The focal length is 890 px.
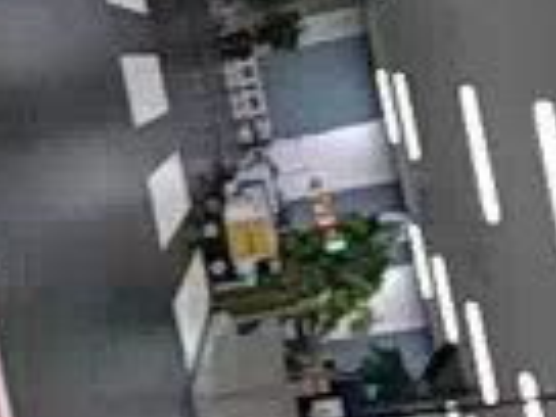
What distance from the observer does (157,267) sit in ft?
20.449

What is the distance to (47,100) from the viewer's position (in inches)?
164.54

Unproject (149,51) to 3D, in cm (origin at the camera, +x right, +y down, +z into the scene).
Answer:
(-115.2, -141.0, 787.2)

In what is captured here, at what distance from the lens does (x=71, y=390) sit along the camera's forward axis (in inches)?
148.06

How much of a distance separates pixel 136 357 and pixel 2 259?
2.073m

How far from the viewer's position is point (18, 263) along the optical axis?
10.994ft

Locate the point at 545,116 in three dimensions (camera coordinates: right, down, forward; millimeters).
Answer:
(1641, -606, 6168)

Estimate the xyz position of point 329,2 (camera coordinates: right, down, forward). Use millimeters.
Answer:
(731, -3148, 13816)

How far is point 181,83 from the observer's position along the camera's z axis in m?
9.643

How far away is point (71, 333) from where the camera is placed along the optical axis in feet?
12.848

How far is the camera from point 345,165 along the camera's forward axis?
1431.5 cm

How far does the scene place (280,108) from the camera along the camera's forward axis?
14.257m

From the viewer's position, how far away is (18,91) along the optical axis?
3.740 m
